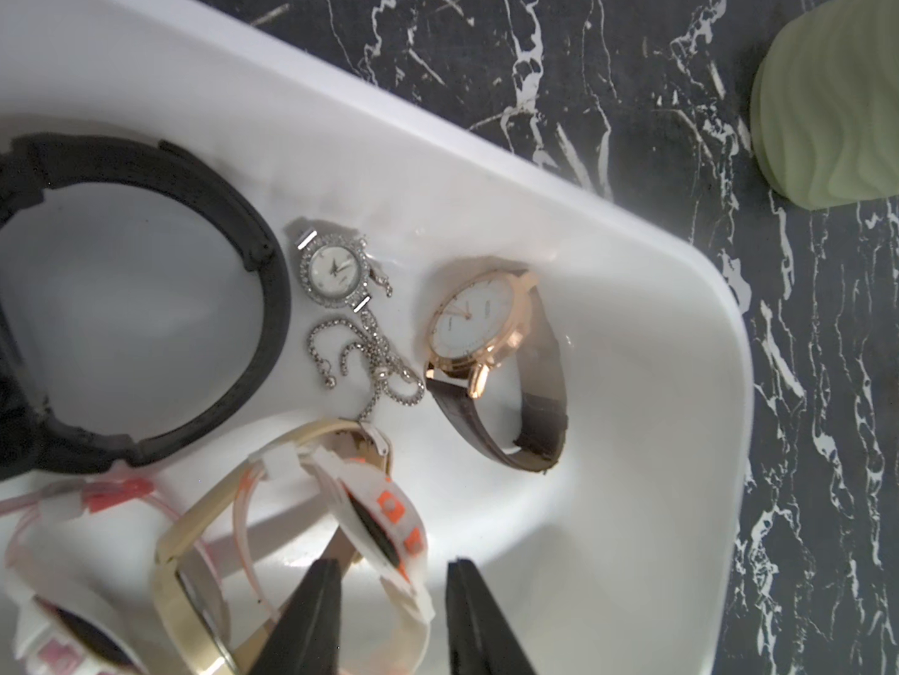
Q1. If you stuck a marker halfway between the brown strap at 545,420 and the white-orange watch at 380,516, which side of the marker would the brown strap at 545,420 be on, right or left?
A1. right

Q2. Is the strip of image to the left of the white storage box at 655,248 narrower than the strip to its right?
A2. no

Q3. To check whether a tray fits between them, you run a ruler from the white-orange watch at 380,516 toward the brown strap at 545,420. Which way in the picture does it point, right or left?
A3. right

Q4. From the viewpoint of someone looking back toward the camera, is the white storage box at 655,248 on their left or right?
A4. left

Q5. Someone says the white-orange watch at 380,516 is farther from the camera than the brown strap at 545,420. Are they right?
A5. no

